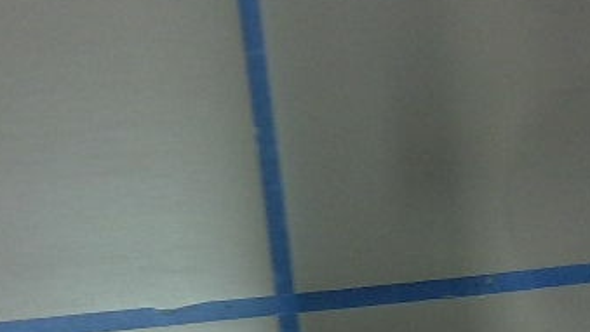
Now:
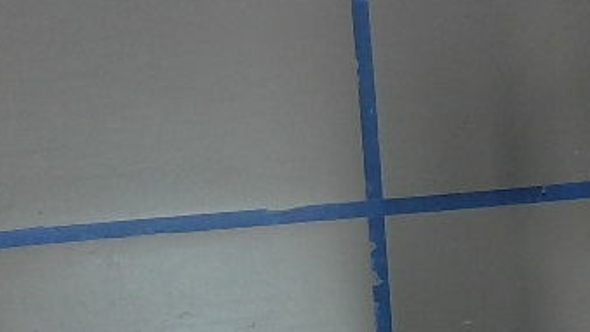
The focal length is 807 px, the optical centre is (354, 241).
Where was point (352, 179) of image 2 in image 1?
[256, 270]
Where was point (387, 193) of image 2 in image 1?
[299, 287]
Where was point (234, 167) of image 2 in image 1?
[112, 259]
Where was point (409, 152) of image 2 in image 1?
[326, 237]
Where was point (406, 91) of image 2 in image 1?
[321, 164]
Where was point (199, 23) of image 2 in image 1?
[62, 84]
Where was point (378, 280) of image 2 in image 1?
out of view
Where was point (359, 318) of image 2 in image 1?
out of view
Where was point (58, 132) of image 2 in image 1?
out of view
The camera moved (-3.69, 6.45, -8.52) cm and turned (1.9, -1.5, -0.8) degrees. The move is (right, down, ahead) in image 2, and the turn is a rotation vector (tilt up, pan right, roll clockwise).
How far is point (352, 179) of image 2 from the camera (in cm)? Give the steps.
Same point in image 1: (256, 270)
Lens distortion: small
Corrected for the turn = (256, 270) rotated by (-1.9, 1.5, 0.8) degrees = (277, 295)
Disparity in y = 295 − 179 = 116 px
Pixels from centre = 295 − 241 = 54 px
Depth = (focal length × move down − pixels from centre × move ahead) / disparity = (807 × 6.45 − 54 × (-8.52)) / 116 = (5205.15 − (-460.08)) / 116 = 5665.23 / 116 = 48.8 cm
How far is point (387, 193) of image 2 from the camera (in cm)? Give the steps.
Same point in image 1: (299, 287)
Lens distortion: small
Corrected for the turn = (299, 287) rotated by (-1.9, 1.5, 0.8) degrees = (319, 313)
Disparity in y = 313 − 193 = 120 px
Pixels from centre = 313 − 241 = 72 px
Depth = (focal length × move down − pixels from centre × move ahead) / disparity = (807 × 6.45 − 72 × (-8.52)) / 120 = (5205.15 − (-613.44)) / 120 = 5818.59 / 120 = 48.5 cm
